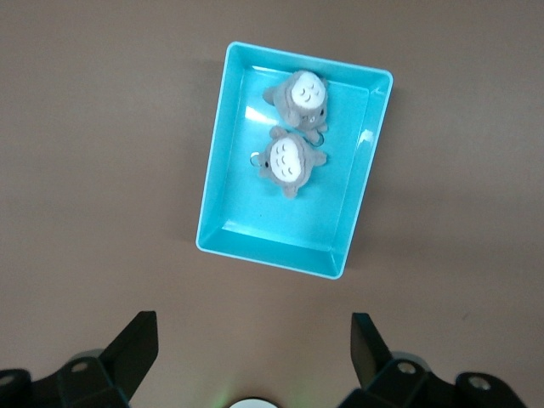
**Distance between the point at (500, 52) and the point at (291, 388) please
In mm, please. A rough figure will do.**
738 mm.

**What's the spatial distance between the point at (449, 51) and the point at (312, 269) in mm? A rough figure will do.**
426 mm.

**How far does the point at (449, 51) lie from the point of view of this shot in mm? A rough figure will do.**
541 mm.

